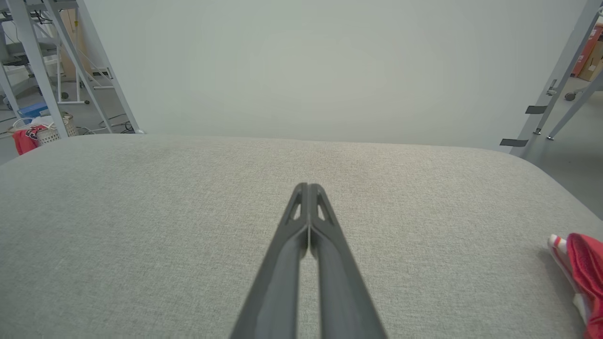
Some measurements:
nearer the camera? point x=185, y=250 or point x=341, y=179

point x=185, y=250

nearer the camera? point x=438, y=250 or point x=520, y=202

point x=438, y=250

nearer the camera? point x=393, y=186 or point x=262, y=125

point x=393, y=186

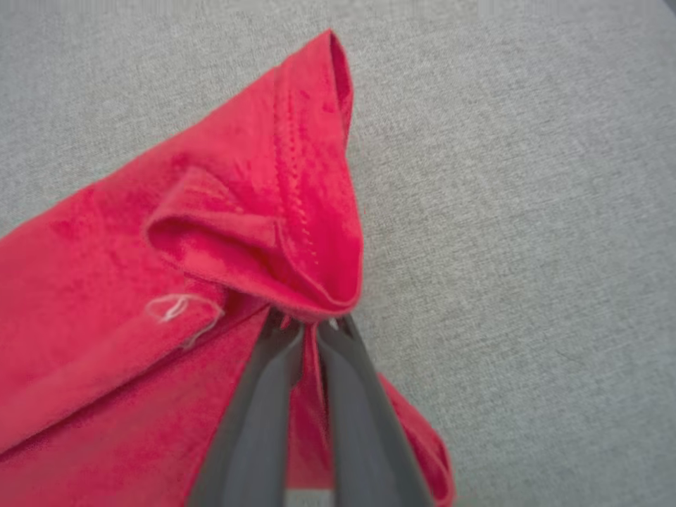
nearer the camera? point x=489, y=415 or point x=667, y=115

point x=489, y=415

nearer the camera? point x=112, y=57 or point x=497, y=254

point x=497, y=254

